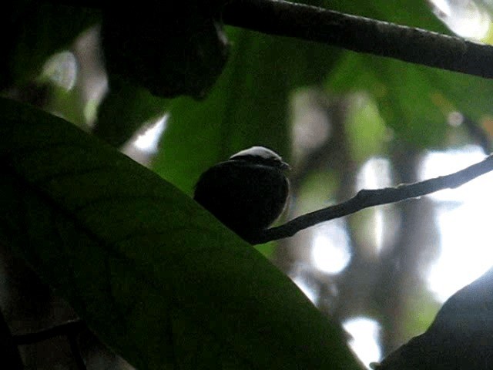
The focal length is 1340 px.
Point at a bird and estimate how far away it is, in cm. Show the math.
Position in the image: (246, 190)
Opposite edges: (207, 210), (289, 168)
Size in pixels = √((289 − 207)² + (210 − 168)²) = 92 px
Actual size ≈ 4.4 cm
Distance from the camera = focal length × actual size ÷ size in pixels = 1340 × 4.4 ÷ 92 = 64.1 cm
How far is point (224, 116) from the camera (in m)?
0.91
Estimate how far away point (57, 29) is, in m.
0.76
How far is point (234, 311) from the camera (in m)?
0.53
